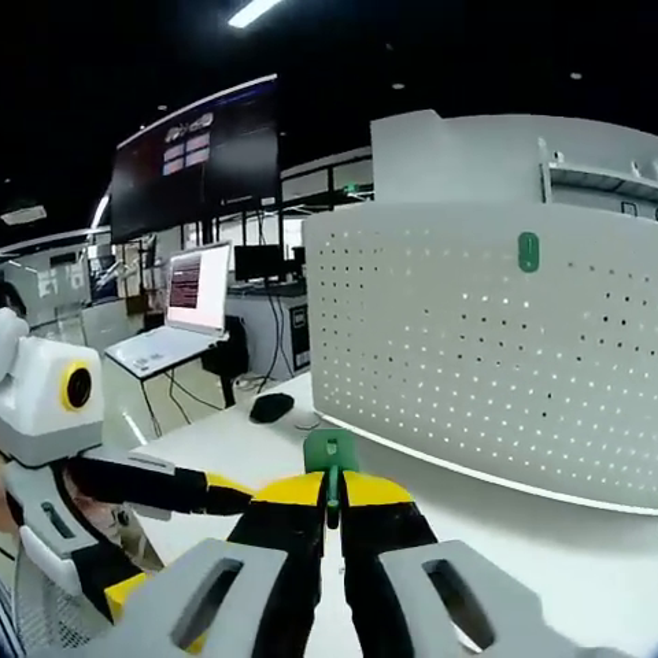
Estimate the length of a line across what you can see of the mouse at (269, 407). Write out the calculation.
True size ≈ 8.1 cm
Edge pixels: (252, 407), (292, 407)
Apparent size = 292 − 252 = 40 px
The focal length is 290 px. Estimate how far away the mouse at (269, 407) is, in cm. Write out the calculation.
Distance = focal length × true size ÷ apparent size = 290 × 8.1 ÷ 40 = 58.7 cm
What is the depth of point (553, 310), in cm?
24.9
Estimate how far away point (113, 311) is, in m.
3.295
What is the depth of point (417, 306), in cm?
36.7
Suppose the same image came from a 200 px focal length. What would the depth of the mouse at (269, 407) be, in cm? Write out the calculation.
Distance = focal length × true size ÷ apparent size = 200 × 8.1 ÷ 40 = 40.5 cm
